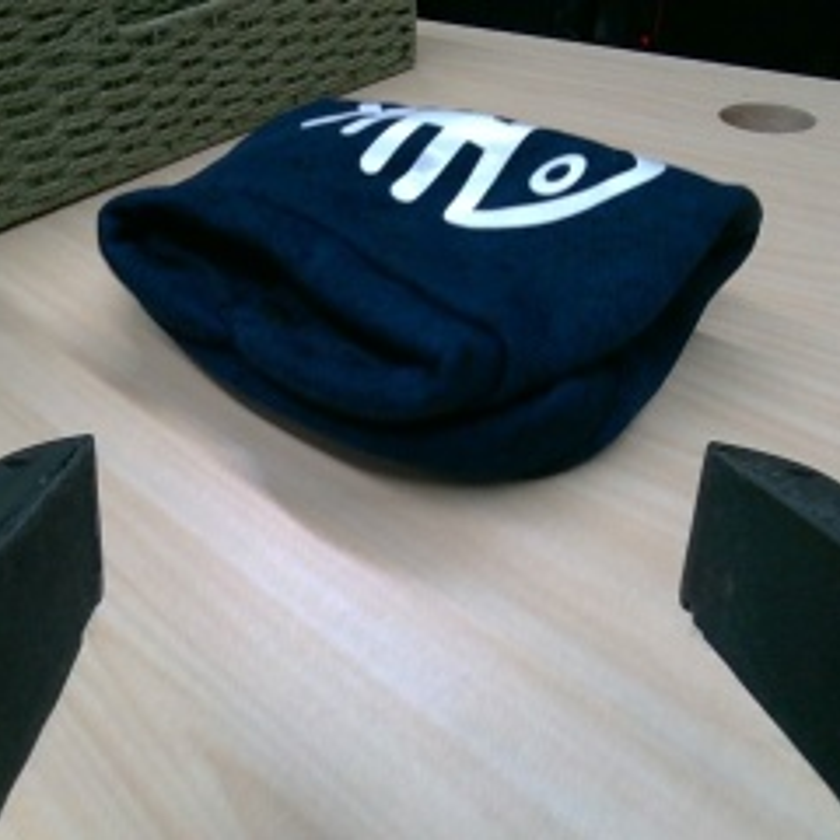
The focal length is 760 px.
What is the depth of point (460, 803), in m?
0.158
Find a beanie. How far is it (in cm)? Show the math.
Pixel: (435, 278)
Edge pixels: (109, 201), (676, 356)
Apparent span = sqrt((676 - 109)**2 + (356 - 201)**2) = 588 px
Real span ~ 19.9 cm
Distance from the camera = focal length * real span / apparent span = 760 * 19.9 / 588 = 25.7 cm
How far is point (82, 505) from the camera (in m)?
0.088
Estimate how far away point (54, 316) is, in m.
0.317
